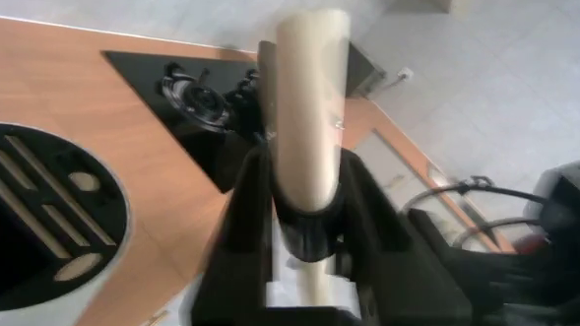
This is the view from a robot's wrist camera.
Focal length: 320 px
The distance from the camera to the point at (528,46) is 157.5 cm.
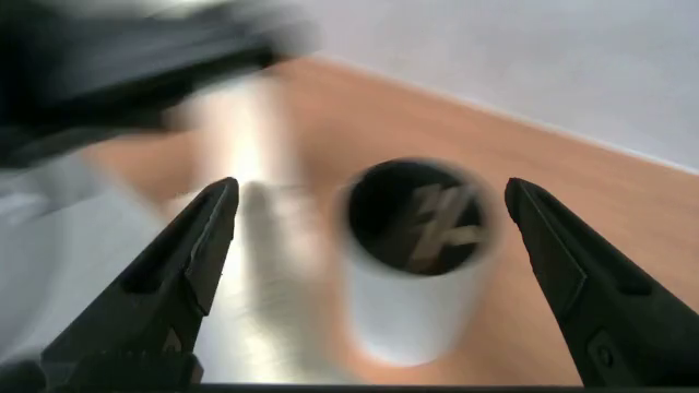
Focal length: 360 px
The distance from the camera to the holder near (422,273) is 29.7 cm.
